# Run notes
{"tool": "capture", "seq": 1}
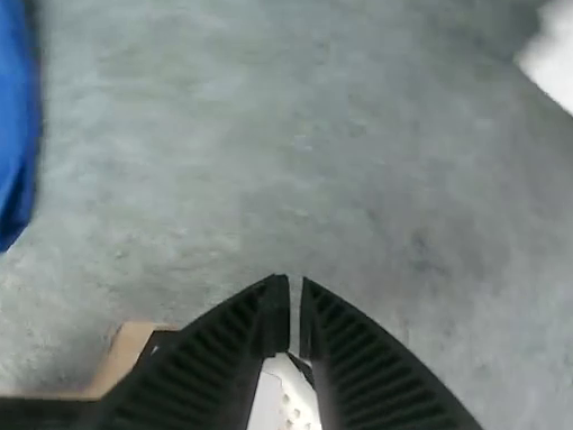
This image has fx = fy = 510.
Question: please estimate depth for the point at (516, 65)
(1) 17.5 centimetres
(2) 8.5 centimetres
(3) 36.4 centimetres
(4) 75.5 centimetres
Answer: (1)

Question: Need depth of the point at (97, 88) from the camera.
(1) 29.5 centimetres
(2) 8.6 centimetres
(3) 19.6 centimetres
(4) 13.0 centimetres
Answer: (3)

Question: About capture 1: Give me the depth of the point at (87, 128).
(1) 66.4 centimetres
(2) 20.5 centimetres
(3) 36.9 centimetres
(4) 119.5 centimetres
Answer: (2)

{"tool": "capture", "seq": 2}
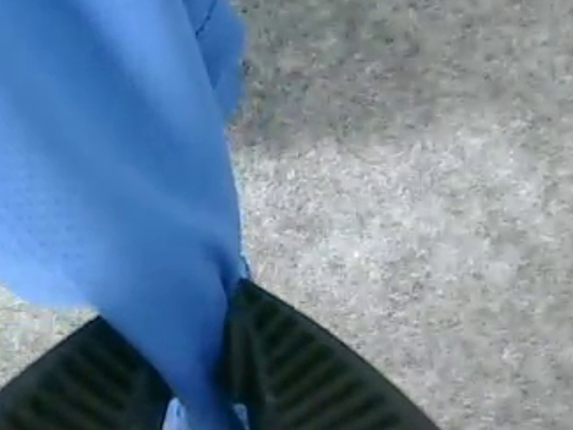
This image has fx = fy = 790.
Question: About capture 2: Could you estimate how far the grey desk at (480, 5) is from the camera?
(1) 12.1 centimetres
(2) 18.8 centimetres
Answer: (2)

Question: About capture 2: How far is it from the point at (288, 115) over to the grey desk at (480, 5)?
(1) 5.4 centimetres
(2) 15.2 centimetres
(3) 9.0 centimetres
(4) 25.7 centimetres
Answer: (1)

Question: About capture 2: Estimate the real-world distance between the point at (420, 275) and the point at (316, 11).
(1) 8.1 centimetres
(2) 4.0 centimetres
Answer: (1)

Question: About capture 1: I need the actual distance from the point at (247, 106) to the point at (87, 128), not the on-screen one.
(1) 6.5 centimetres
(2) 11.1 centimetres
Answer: (1)

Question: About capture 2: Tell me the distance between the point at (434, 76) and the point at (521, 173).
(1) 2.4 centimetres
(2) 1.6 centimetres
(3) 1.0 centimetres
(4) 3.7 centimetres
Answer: (4)

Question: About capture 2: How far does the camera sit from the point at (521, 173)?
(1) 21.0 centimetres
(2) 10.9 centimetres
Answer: (1)

